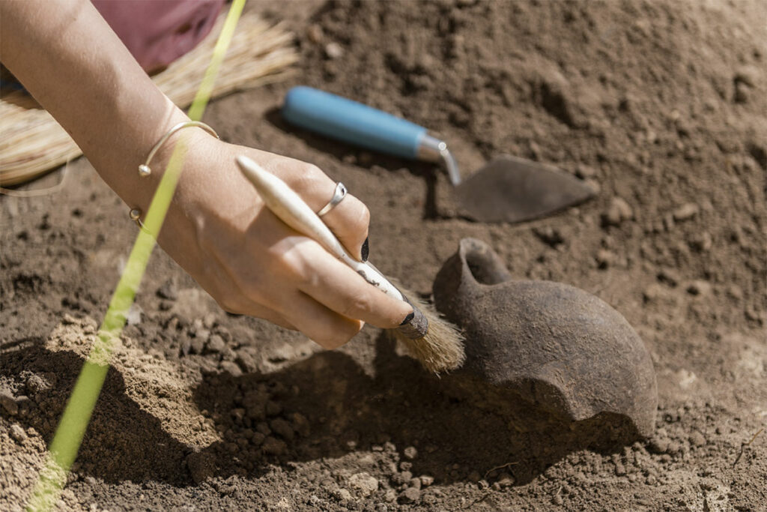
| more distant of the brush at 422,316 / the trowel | trowel |
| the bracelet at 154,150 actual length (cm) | 5.9 |
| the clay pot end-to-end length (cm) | 14.4 |
